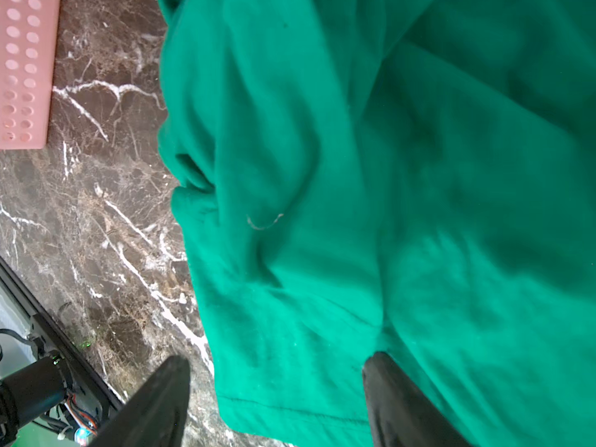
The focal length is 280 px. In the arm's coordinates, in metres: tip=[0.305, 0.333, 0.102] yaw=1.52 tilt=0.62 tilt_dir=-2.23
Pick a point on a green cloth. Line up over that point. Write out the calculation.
Green cloth: pixel (416, 141)
Where the gripper would land: (348, 283)
Gap right in the image ≈ 0.033 m
Gap up in the image ≈ 0.076 m
Image right, in the arm's axes = (cos(yaw), sin(yaw)) = (cos(1.52), sin(1.52)) = (0.051, 0.999)
Image up, in the arm's axes = (-sin(yaw), cos(yaw)) = (-0.999, 0.051)
Move = gap right × image right + gap up × image up = 0.033 × (0.051, 0.999) + 0.076 × (-0.999, 0.051) = (-0.074, 0.037) m
Goal = tip + move = (0.305, 0.333) + (-0.074, 0.037) = (0.231, 0.370) m
Distance to move = √((-0.074)² + 0.037²) = 0.083 m
Lined up to begin with (within 0.02 m)? 0.083 ≥ 0.02, so no
